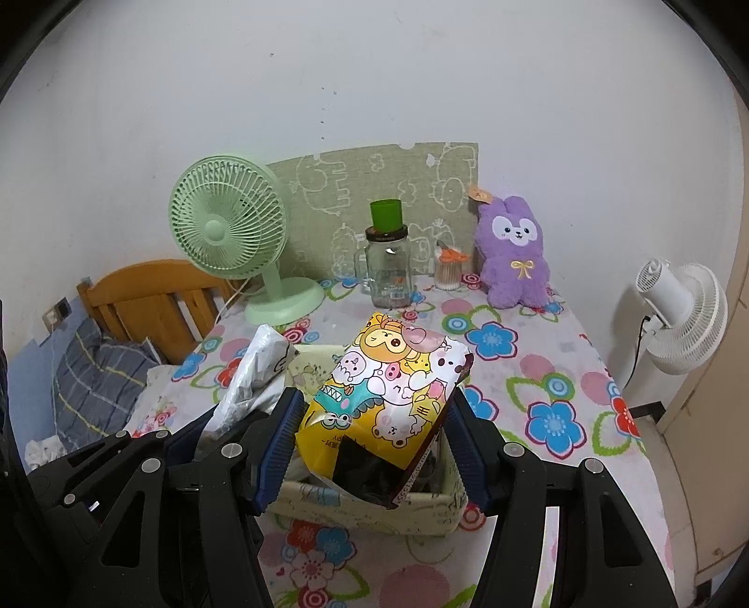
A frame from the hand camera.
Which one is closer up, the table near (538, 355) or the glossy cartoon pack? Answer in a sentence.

Looking at the table and the glossy cartoon pack, the camera sits closer to the glossy cartoon pack.

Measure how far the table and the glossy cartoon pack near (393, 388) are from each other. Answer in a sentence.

distance from the table to the glossy cartoon pack is roughly 35.0 centimetres

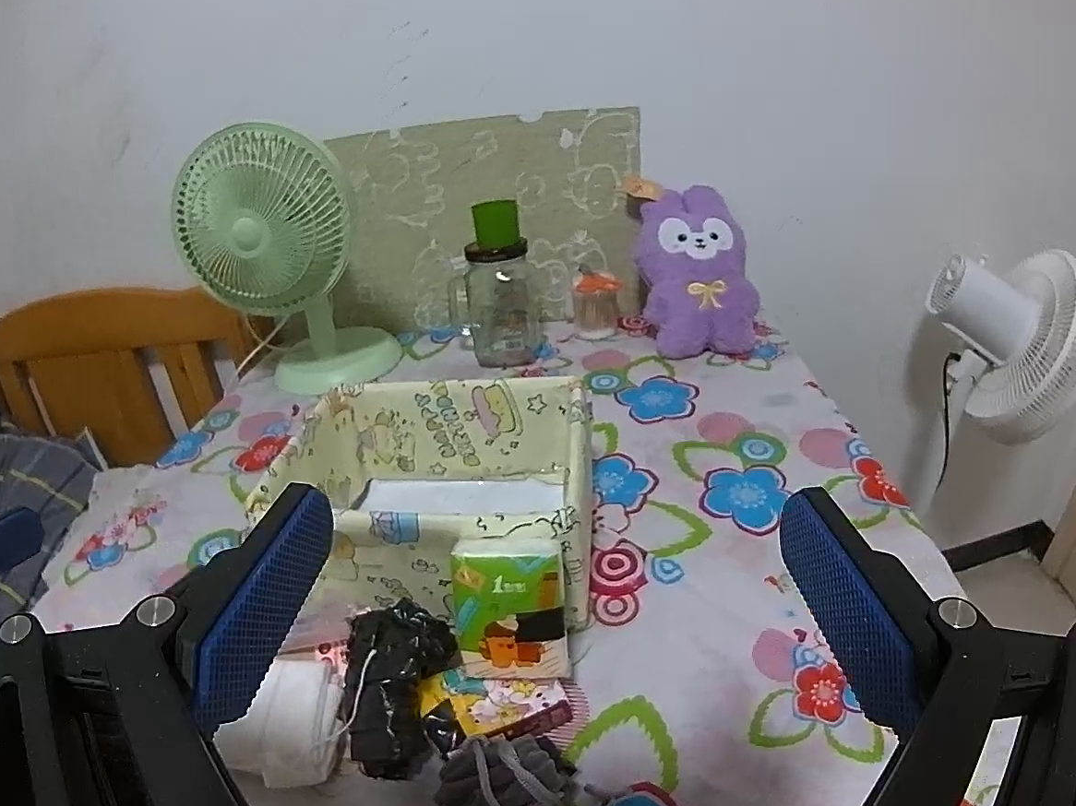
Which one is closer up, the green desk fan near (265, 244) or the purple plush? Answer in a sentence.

Looking at the green desk fan near (265, 244) and the purple plush, the camera sits closer to the green desk fan.

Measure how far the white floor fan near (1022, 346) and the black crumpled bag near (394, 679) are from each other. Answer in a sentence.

distance from the white floor fan near (1022, 346) to the black crumpled bag is roughly 79.3 centimetres

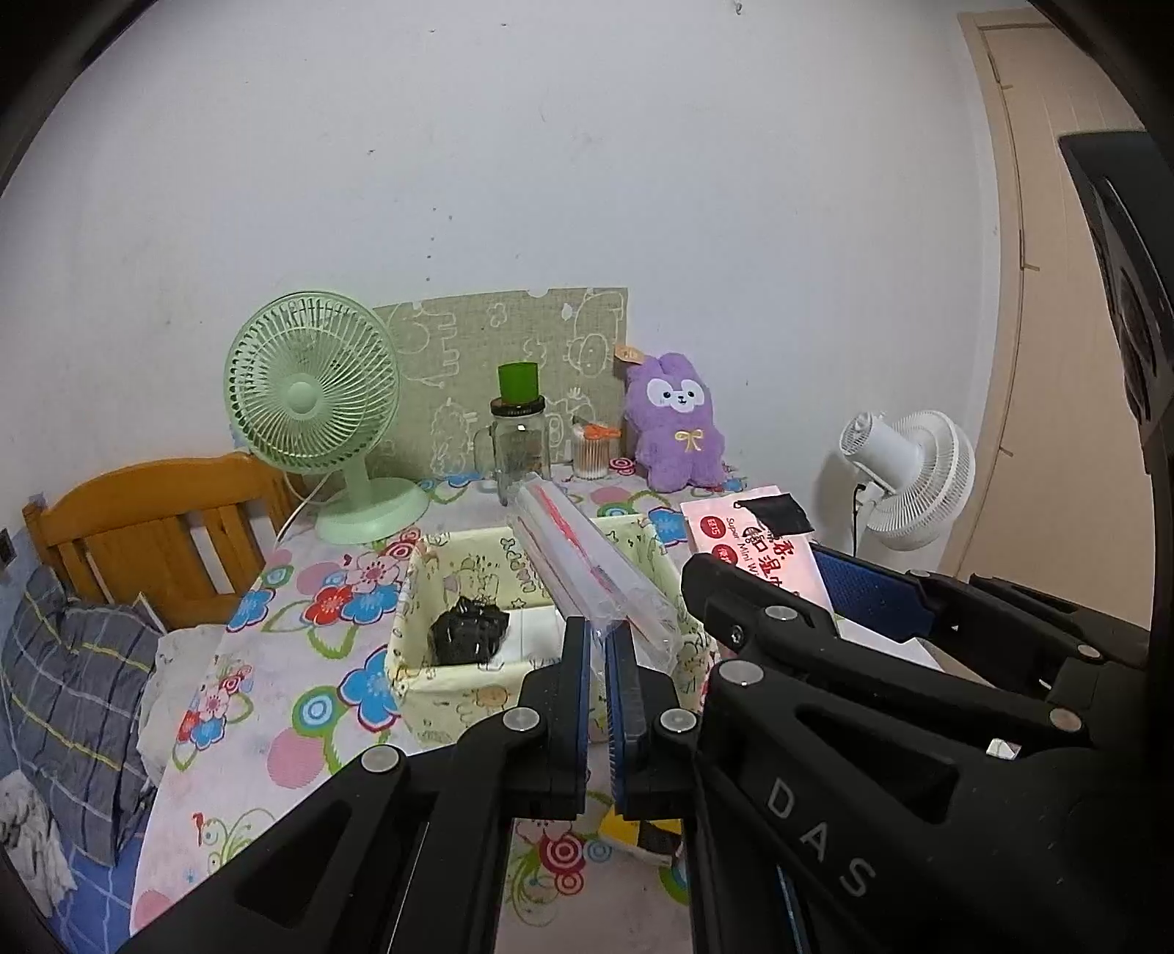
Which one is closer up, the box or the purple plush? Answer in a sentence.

Looking at the box and the purple plush, the camera sits closer to the box.

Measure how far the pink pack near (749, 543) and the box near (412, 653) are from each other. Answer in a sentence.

distance from the pink pack to the box is roughly 22.3 centimetres

